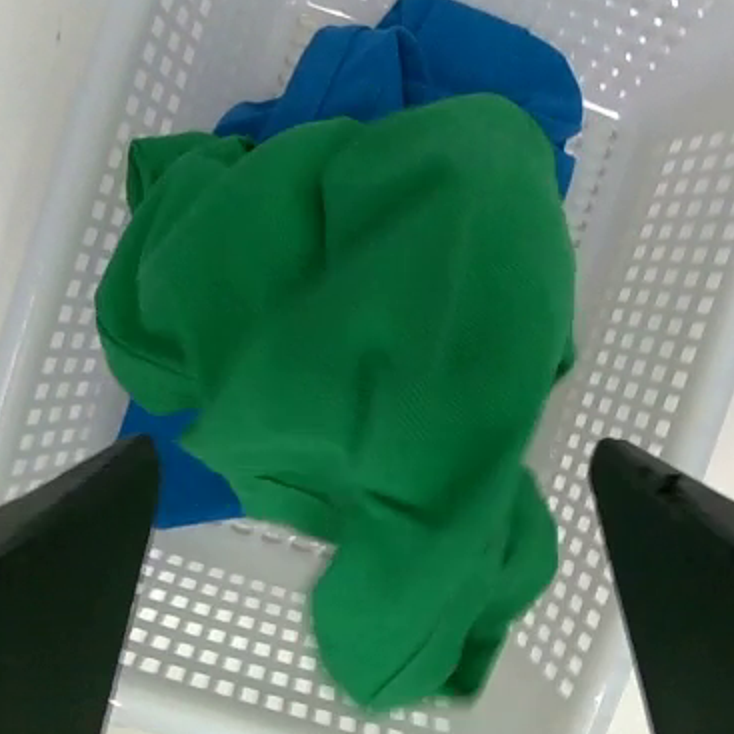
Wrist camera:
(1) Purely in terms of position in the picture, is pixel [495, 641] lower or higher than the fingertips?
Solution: Lower.
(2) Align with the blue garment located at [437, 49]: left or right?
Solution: right
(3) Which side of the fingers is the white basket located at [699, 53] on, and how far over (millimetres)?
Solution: 130 right
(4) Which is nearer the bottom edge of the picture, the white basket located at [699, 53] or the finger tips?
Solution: The finger tips.
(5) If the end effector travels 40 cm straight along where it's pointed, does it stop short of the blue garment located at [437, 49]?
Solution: No.
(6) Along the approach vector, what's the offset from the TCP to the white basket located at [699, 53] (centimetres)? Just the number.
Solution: 22.9
